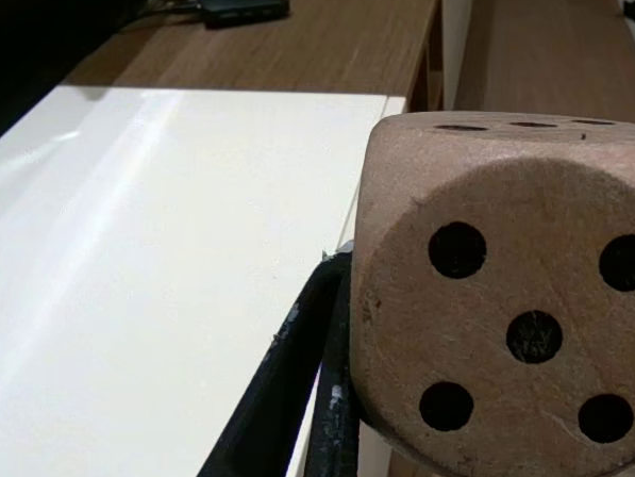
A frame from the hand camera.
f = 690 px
Let me know the depth of the surface at (x=512, y=26). Use cm.
=> 183.5 cm
Next, the distance between the surface at (x=74, y=361) and the surface at (x=234, y=289). Use cm.
=> 10.8 cm
Of the surface at (x=152, y=245) and the surface at (x=256, y=5), which sits deeper in the scene?
=> the surface at (x=256, y=5)
Quick one: depth of the surface at (x=126, y=436) in cm?
=> 41.5 cm
From the camera, how far is the surface at (x=86, y=331) in cm?
=> 48.9 cm
